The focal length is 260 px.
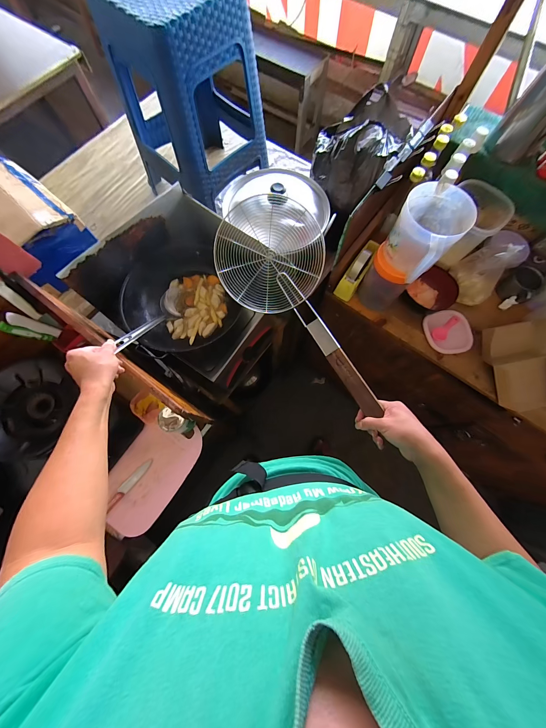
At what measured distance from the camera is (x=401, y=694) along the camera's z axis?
0.139m

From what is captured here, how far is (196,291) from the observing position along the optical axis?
788 mm

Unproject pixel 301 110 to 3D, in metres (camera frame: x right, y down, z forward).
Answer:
(0.219, -1.943, 1.974)

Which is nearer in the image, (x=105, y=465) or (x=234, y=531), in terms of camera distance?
(x=234, y=531)

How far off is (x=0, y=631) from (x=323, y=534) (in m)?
0.288

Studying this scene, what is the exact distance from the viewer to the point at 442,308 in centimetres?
79.0

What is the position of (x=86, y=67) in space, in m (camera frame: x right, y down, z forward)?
(-1.024, -1.630, 1.414)

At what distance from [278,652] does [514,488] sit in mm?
1398

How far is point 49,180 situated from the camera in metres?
1.030

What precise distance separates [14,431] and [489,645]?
976 mm

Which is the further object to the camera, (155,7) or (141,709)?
(155,7)

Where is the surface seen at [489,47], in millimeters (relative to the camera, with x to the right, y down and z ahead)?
(532, -779, 633)

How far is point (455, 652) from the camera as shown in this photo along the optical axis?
0.505 feet

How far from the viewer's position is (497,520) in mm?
358

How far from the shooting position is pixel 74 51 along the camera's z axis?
1.353 m

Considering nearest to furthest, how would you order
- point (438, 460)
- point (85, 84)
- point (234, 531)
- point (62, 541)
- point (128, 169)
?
point (234, 531), point (62, 541), point (438, 460), point (128, 169), point (85, 84)

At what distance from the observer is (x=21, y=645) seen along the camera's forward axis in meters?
0.204

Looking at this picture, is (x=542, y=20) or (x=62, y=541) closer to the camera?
(x=62, y=541)

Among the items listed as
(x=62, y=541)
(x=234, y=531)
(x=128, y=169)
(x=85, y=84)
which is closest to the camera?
(x=234, y=531)

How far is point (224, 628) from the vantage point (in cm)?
17.9

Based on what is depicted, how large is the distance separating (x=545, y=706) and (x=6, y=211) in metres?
1.296

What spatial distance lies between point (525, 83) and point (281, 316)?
34.31 inches

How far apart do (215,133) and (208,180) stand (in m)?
0.413
